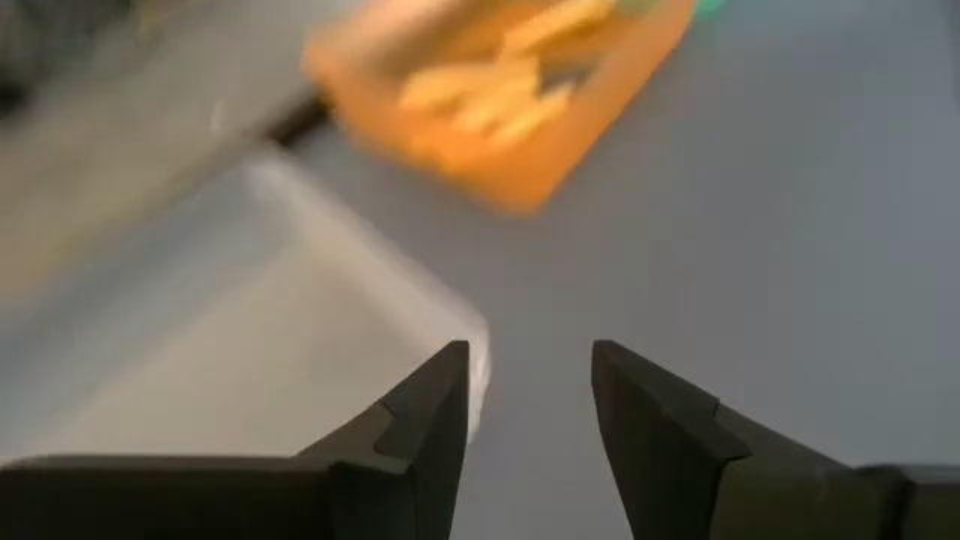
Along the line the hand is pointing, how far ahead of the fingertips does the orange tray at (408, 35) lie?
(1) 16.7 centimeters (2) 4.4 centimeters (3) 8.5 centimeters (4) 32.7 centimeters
(4)
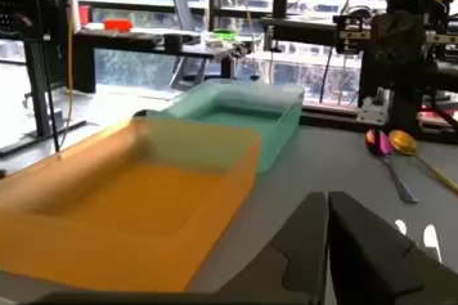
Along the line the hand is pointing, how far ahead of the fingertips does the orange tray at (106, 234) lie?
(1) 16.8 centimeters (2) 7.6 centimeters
(1)
